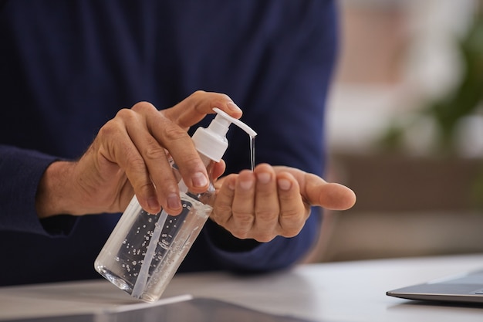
| distance camera to point column 94, row 47 | 1301mm |
| estimated depth of the hand sanitizer bottle @ column 162, row 232 | 953mm |
| point column 116, row 73 depth beyond point column 194, row 148 | 403mm |
| the pump nozzle z-depth | 913mm |
| point column 165, row 167 observed depth | 913mm |
| distance between the pump nozzle @ column 217, row 135 and point column 94, row 47 | 436mm |
| Euclidean distance the hand sanitizer bottle @ column 162, row 232 to point column 165, row 167 | 71mm |
